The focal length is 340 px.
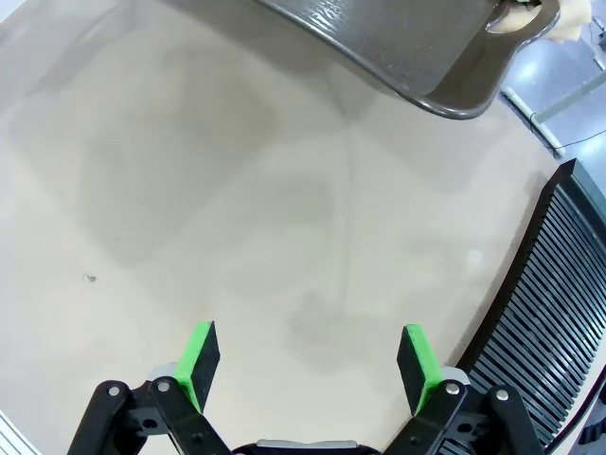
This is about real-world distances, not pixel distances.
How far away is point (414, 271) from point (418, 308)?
32mm

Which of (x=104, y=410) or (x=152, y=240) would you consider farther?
(x=152, y=240)

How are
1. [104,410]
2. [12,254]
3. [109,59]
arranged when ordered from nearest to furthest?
1. [104,410]
2. [12,254]
3. [109,59]

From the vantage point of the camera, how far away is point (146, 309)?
243 mm

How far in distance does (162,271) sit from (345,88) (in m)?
0.229

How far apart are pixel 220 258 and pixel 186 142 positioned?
10.2 centimetres

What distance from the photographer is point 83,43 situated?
0.265 metres

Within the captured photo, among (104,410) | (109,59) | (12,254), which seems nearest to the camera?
(104,410)

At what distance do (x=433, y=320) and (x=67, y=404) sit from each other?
1.090 feet

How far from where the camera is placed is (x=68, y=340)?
227mm

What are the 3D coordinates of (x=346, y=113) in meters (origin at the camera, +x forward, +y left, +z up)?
(0.293, -0.040, 0.111)

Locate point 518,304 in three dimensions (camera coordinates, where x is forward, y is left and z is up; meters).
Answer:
(0.268, -0.203, -0.065)

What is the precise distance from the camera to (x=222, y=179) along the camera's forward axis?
0.877ft

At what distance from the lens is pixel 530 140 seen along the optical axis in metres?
0.330

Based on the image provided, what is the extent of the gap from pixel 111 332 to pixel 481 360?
31.4 cm

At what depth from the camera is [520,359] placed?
0.262 meters

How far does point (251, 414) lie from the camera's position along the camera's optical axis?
24.3 centimetres

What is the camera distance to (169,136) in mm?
266

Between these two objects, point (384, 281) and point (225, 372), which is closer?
point (225, 372)

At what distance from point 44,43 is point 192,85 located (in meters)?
0.212

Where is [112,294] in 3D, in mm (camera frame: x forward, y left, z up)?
(240, 152, -47)

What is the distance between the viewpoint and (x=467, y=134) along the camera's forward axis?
31.3 centimetres

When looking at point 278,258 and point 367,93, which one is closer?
point 278,258
